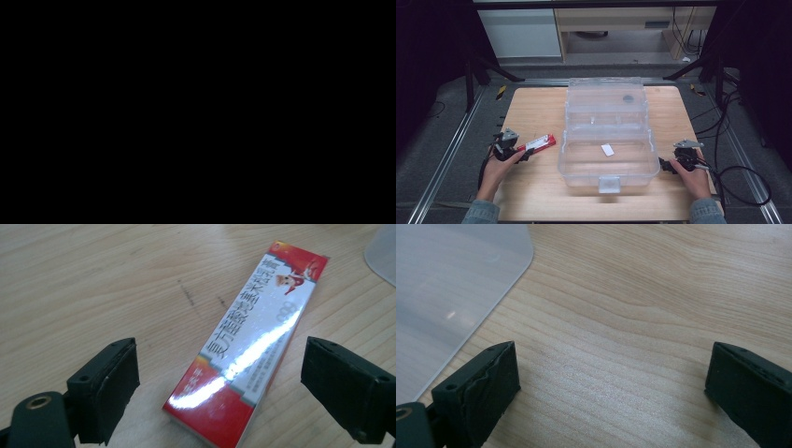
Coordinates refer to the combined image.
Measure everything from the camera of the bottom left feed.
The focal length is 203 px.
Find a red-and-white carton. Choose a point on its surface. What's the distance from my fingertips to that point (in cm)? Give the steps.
Where the fingertips would meet: pixel (216, 347), depth ≈ 11.2 cm
Red-and-white carton: pixel (252, 345), depth ≈ 11.1 cm
Ahead = object depth - fingertip depth = 11.1 - 11.2 = -0.1 cm
Right of the fingertips ≈ 2.0 cm
Down from the fingertips ≈ -0.1 cm
Total distance = √(ahead² + right² + down²) = √((-0.1)² + 2.0² + (-0.1)²) = 2.0 cm
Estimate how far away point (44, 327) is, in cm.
15.4
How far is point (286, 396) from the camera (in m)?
0.12
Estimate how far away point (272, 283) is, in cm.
13.0
